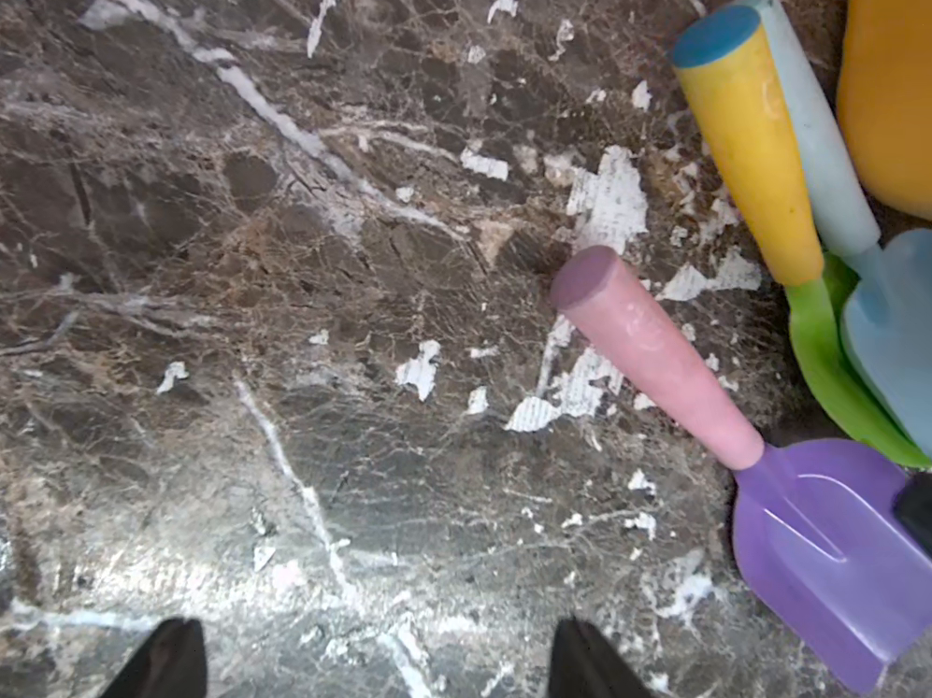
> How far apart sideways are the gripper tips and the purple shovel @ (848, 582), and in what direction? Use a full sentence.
The left/right displacement of the purple shovel @ (848, 582) relative to the tool tip is 179mm right.
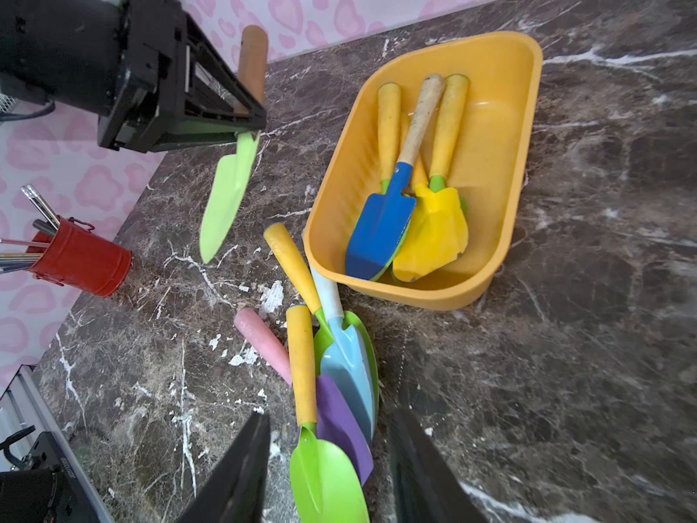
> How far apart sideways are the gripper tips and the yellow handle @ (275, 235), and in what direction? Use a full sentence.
The left/right displacement of the yellow handle @ (275, 235) relative to the tool tip is 52mm left.
